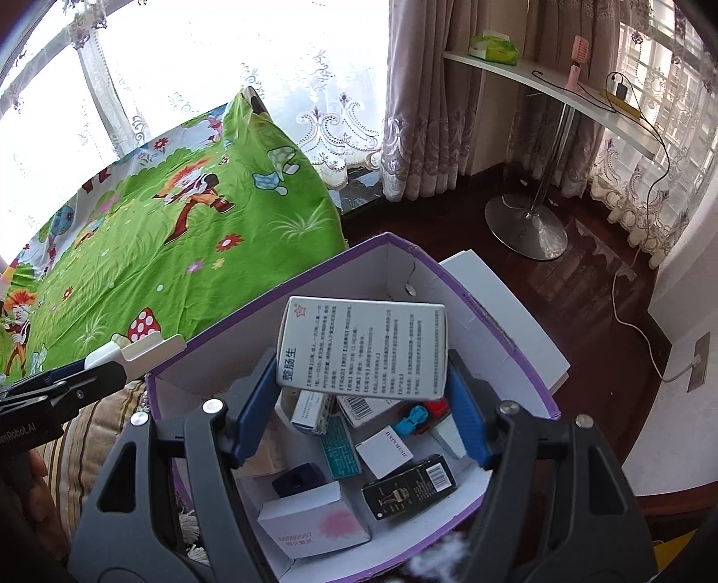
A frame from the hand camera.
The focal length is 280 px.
The camera sees the spot at pixel x=388, y=316 at a depth of 110 mm.
The real-world distance between the spot at pixel x=336, y=52 and the spot at pixel x=383, y=120 is approximately 358 mm.
The offset in depth of the spot at pixel x=591, y=223 relative to the spot at pixel x=336, y=52 is 466 mm.
In this photo, of the spot at pixel x=383, y=120 and the spot at pixel x=182, y=87, the one closer to the camera is the spot at pixel x=182, y=87.
The spot at pixel x=520, y=193 is at a depth of 1277 mm.
The spot at pixel x=445, y=335 lies at roughly 105 mm from the camera.
